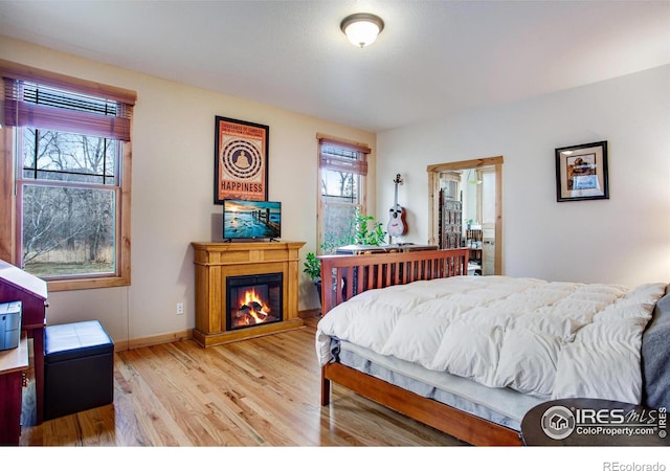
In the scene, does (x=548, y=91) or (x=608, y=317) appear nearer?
(x=608, y=317)

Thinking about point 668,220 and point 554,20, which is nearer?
point 554,20

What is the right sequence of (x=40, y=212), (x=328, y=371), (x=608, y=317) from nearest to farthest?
1. (x=608, y=317)
2. (x=328, y=371)
3. (x=40, y=212)

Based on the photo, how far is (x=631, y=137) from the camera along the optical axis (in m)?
3.45

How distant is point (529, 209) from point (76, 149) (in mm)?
4525

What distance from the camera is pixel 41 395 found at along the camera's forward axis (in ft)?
6.97

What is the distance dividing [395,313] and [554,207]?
114 inches

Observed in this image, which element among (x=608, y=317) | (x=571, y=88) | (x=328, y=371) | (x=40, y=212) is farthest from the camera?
(x=571, y=88)

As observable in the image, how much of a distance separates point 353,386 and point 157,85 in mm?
3279

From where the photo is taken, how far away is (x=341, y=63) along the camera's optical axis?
3.26 metres

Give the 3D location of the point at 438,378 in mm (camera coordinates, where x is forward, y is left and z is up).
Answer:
(1718, -478, -662)

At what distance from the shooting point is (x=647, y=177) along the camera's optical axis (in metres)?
3.38

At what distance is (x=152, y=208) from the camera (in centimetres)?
357

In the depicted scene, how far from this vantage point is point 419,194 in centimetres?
516

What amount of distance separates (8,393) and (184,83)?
3005mm

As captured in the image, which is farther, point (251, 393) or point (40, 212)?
point (40, 212)

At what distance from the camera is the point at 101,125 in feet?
10.6

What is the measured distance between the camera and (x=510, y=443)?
1490 millimetres

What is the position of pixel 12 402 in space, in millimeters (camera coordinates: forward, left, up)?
(1772, 1543, -798)

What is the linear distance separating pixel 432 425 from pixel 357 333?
1.87 ft

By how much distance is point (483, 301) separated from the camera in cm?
209

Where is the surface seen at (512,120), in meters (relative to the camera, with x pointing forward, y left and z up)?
(4.22, -2.02, 1.30)

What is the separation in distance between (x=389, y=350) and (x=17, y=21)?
3372 mm
